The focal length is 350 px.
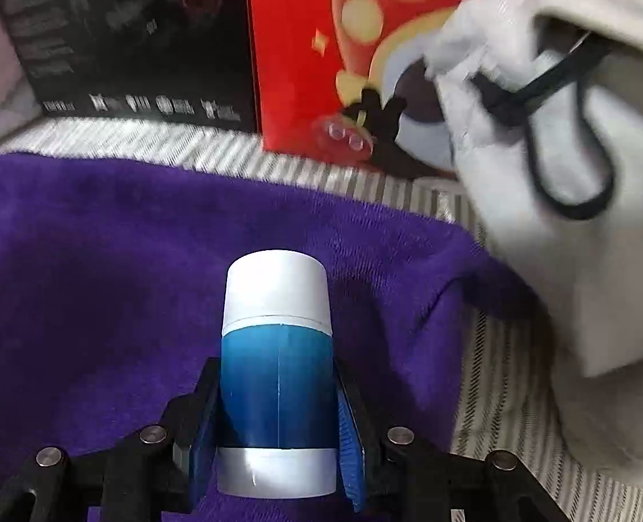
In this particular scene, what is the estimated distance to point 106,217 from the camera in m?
0.156

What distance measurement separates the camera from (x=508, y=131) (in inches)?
3.23

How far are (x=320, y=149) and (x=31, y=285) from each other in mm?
175

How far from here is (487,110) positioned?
0.083m

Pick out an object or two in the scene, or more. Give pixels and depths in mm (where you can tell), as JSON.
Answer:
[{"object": "blue bottle", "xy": [277, 375], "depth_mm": 93}, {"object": "grey bag", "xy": [611, 234]}]

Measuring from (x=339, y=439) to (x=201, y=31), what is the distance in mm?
198

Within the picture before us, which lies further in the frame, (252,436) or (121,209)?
(121,209)

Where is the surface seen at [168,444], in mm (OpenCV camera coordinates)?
(-34, 42, 66)

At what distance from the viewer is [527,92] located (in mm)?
70

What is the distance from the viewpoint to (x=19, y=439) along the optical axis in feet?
0.327

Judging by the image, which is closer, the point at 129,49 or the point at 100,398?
the point at 100,398

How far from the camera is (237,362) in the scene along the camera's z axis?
0.320 feet

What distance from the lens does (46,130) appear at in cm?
22.0

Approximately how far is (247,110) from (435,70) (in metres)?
0.123

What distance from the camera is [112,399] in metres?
0.118

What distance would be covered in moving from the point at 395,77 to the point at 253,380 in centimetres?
13.0

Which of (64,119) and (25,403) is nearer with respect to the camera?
(25,403)

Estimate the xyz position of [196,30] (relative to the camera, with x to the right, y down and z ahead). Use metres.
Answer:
(-0.063, -0.127, 0.152)
